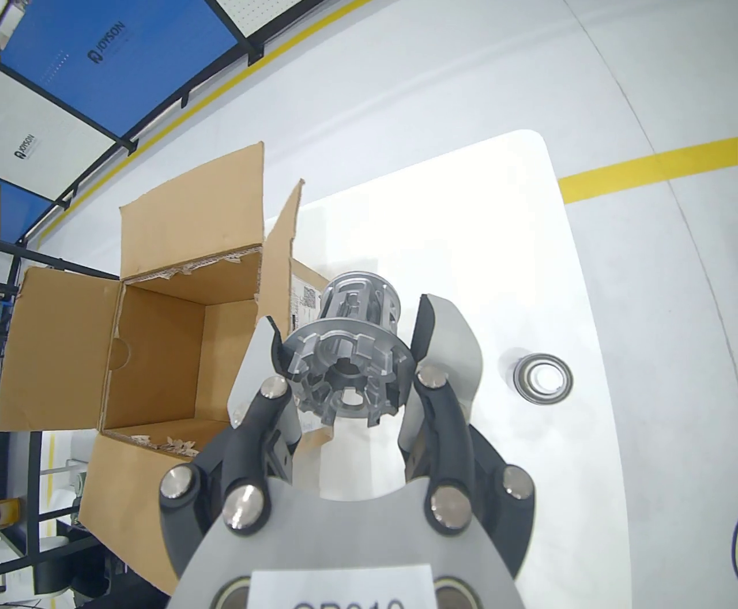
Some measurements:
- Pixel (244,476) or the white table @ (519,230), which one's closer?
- pixel (244,476)
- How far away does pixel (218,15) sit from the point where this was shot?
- 158.7cm from the camera.
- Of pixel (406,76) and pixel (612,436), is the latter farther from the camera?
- No.
